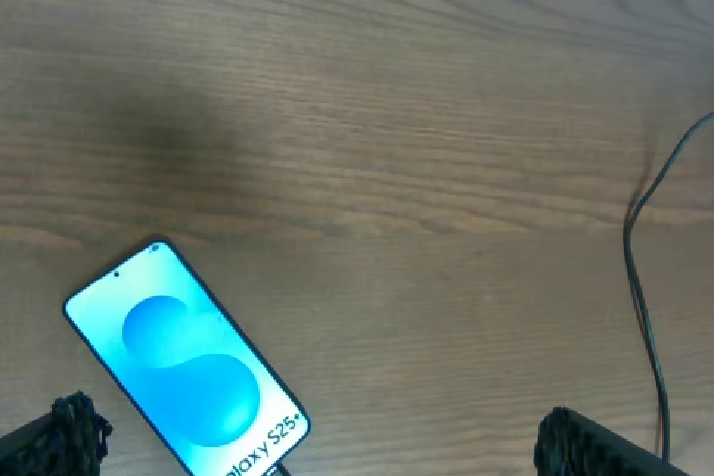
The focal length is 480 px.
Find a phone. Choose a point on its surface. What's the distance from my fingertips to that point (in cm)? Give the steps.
Where the fingertips would meet: at (315, 435), depth ≈ 9.5 cm
Phone: at (216, 403), depth ≈ 28.9 cm
Ahead = object depth - fingertip depth = 28.9 - 9.5 = 19.4 cm
Right of the fingertips ≈ -6.2 cm
Down from the fingertips ≈ 4.9 cm
Distance = √(ahead² + right² + down²) = √(19.4² + (-6.2)² + 4.9²) = 20.9 cm
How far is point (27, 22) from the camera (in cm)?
32.6
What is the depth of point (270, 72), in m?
0.37
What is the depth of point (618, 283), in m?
0.42
